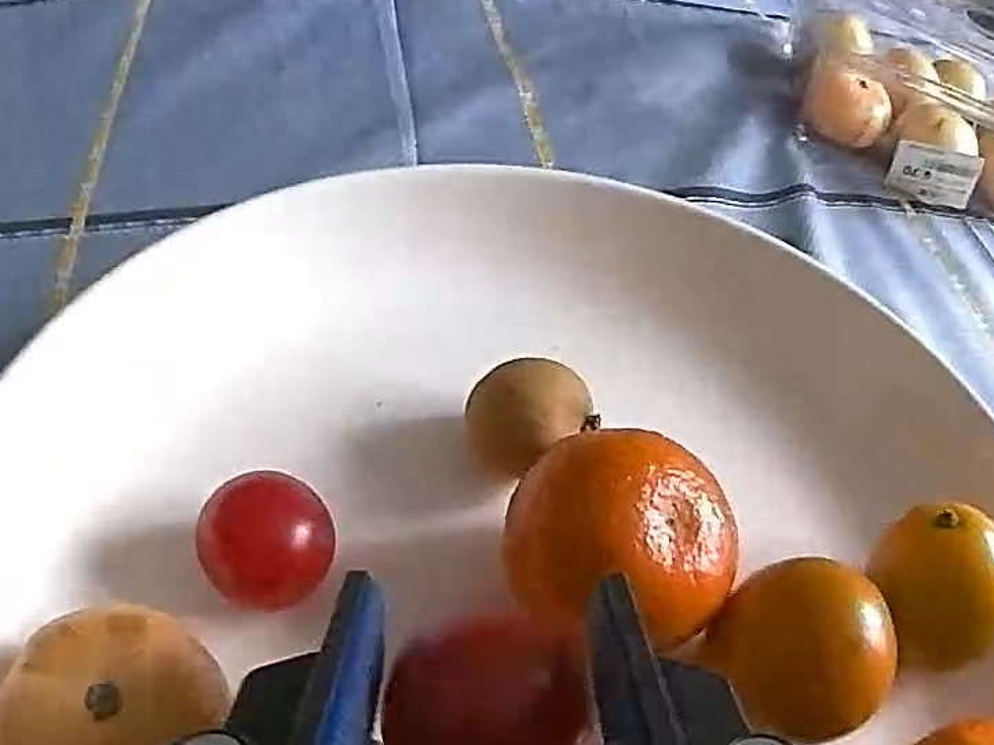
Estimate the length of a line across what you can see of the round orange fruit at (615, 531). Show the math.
Physical size ~ 4.6 cm
Edges: (509, 508), (736, 558)
Size in pixels = sqrt((736 - 509)**2 + (558 - 508)**2) = 232 px
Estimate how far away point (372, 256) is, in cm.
21.6
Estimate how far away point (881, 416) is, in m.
0.214
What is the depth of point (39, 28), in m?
0.312
